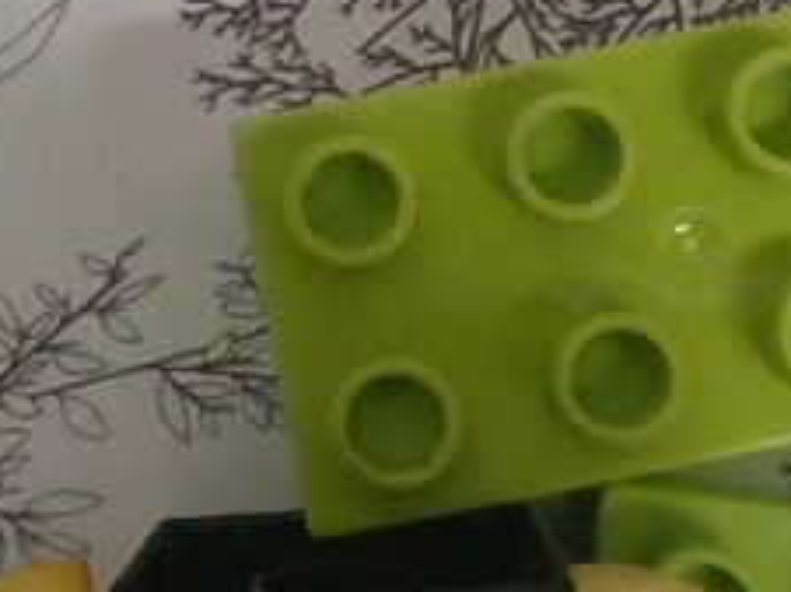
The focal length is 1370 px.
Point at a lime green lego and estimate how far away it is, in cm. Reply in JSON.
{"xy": [698, 246], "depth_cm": 9.9}
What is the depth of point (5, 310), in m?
0.120
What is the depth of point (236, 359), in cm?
11.9
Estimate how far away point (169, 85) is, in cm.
12.1
